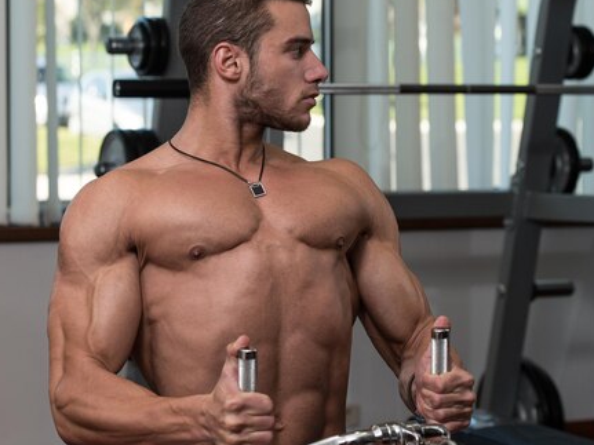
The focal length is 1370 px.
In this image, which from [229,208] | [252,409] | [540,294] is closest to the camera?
[252,409]

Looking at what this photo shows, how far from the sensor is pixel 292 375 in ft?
5.58

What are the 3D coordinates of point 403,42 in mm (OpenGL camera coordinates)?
(275, 468, -3548)

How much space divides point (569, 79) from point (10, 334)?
1502mm

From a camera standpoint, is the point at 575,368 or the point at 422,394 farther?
the point at 575,368

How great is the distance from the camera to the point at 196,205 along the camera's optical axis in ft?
5.47

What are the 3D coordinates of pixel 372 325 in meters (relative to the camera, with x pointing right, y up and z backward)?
(0.10, -0.14, -1.81)

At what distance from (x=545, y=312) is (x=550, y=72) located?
2.65ft

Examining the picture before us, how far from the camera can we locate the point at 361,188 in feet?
5.95

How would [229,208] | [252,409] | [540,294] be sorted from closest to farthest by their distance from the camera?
[252,409], [229,208], [540,294]

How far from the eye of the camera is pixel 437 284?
364 cm

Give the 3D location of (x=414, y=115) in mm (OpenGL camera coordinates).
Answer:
(305, 280, -3567)

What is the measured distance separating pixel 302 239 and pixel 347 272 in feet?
0.30

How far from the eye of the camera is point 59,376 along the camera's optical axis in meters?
1.56

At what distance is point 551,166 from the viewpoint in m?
3.36

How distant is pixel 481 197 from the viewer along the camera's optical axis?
11.9ft

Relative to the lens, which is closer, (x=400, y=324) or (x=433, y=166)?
(x=400, y=324)

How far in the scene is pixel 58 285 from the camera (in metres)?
1.62

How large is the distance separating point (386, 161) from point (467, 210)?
0.26 metres

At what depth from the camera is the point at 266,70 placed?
67.5 inches

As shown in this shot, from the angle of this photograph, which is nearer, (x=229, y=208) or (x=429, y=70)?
(x=229, y=208)

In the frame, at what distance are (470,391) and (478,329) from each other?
7.21ft

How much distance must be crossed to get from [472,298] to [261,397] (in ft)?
7.94
